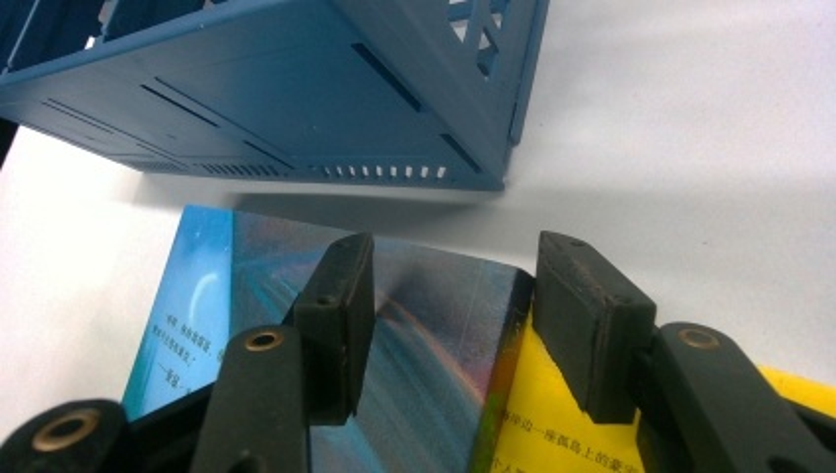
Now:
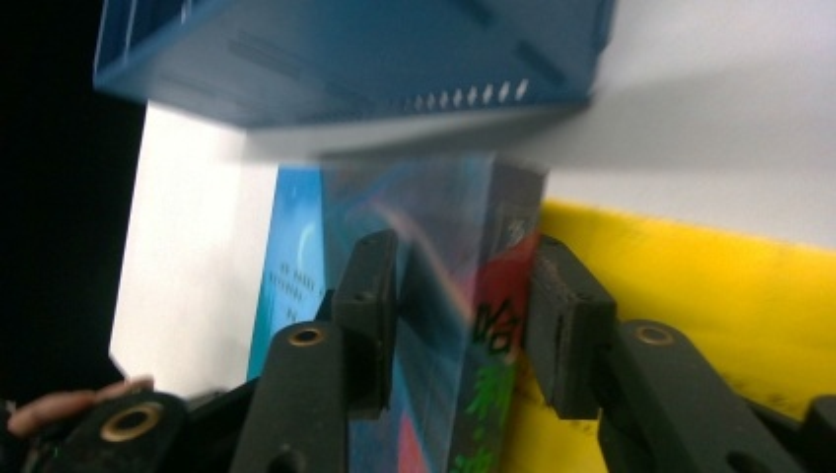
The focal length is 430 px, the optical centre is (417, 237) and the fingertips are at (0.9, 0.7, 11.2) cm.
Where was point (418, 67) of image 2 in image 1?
[343, 140]
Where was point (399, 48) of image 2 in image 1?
[327, 119]
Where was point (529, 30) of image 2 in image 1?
[452, 124]
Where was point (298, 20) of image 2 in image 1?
[224, 75]
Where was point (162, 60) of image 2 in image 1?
[51, 86]
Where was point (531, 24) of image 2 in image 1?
[454, 119]
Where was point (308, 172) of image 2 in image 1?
[218, 215]
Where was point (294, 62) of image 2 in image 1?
[211, 115]
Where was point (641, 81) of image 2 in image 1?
[547, 181]
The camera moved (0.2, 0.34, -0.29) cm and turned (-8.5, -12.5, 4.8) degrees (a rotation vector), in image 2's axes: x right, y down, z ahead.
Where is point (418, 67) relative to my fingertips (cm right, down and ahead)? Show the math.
Match in image 1: (343, 140)
Lens distortion: small
Without the rotation = (343, 140) rotated by (8.5, 12.5, -4.8) degrees = (426, 75)
Parallax in x = 426 − 418 = 8 px, too small to triangulate
Depth by eye ≈ 12.6 cm
Right of the camera = (x − centre x) × depth / focal length = (418 − 417) × 12.6 / 430 = 0.0 cm
Down from the camera = (y − centre y) × depth / focal length = (67 − 237) × 12.6 / 430 = -5.0 cm
From the fingertips = (right, down, depth) − fingertips = (0.0, -5.0, 12.6) − (0.9, 0.7, 11.2) = (-0.9, -5.7, 1.4) cm
If I closed now, would that point be between the fingertips? no
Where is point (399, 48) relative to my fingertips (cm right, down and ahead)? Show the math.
Match in image 1: (327, 119)
Lens distortion: small
Without the rotation = (327, 119) rotated by (8.5, 12.5, -4.8) degrees = (408, 55)
Parallax in x = 408 − 399 = 9 px, too small to triangulate
Depth by eye ≈ 11.5 cm
Right of the camera = (x − centre x) × depth / focal length = (399 − 417) × 11.5 / 430 = -0.5 cm
Down from the camera = (y − centre y) × depth / focal length = (48 − 237) × 11.5 / 430 = -5.1 cm
From the fingertips = (right, down, depth) − fingertips = (-0.5, -5.1, 11.5) − (0.9, 0.7, 11.2) = (-1.4, -5.8, 0.3) cm
If I closed now, would that point be between the fingertips? no
